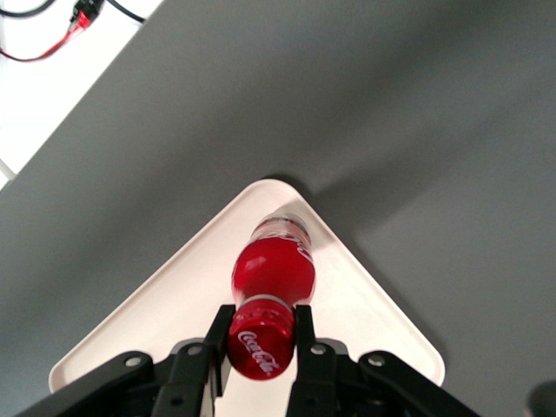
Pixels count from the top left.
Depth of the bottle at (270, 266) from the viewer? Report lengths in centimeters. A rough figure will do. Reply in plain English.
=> The distance from the camera to the bottle at (270, 266) is 17 centimeters.
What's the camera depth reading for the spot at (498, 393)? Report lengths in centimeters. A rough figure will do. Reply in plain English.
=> Relative to the camera, the spot at (498, 393) sits at a depth of 32 centimeters.
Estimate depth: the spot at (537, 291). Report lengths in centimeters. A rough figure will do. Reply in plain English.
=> The depth of the spot at (537, 291) is 30 centimeters.
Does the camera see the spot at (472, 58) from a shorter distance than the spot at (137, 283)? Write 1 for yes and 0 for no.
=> 1
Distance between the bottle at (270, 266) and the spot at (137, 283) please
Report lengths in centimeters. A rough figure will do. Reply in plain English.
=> The actual distance between the bottle at (270, 266) and the spot at (137, 283) is close to 23 centimeters.
